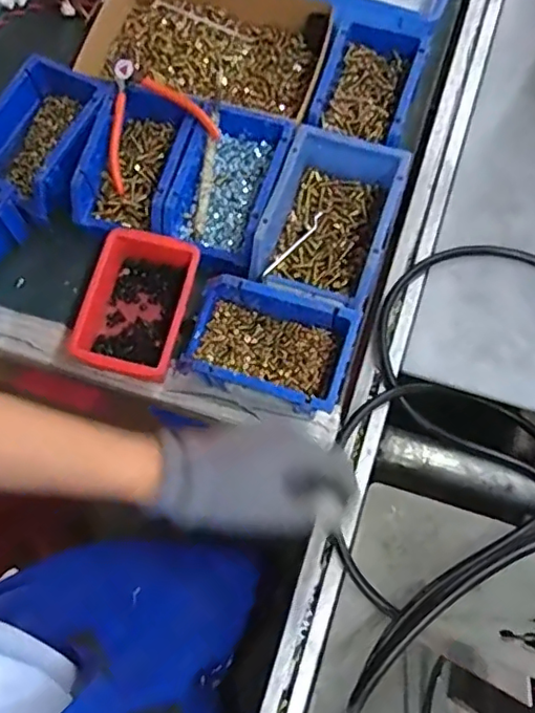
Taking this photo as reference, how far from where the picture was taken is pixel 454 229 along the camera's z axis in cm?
72.3

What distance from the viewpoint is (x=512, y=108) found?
0.775m

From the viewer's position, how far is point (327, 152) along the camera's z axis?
25.64 inches

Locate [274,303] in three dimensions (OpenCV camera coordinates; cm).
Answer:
(0.8, -5.4, 64.1)

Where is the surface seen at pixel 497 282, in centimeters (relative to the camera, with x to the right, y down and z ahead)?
(25.9, -8.1, 68.3)

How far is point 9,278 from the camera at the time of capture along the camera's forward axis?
26.17 inches

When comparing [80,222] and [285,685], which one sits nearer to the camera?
[285,685]

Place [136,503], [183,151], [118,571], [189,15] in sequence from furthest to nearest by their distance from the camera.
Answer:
[189,15]
[183,151]
[118,571]
[136,503]

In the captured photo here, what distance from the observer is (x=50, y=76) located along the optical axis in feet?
2.255

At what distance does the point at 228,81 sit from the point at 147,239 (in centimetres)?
24.6

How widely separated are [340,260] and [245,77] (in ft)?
0.872

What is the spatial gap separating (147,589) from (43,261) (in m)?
0.374

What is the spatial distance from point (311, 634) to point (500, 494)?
243mm

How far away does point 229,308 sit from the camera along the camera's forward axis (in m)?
0.625

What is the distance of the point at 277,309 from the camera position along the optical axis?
25.24 inches

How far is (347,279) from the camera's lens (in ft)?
2.106

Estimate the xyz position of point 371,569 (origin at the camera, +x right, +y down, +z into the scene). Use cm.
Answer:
(10.5, 21.5, 58.9)

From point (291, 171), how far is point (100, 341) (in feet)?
0.872

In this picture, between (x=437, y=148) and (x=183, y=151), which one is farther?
(x=437, y=148)

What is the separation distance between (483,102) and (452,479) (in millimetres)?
476

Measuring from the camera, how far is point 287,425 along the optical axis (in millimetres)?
395

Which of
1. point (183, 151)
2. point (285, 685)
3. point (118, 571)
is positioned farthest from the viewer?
point (183, 151)
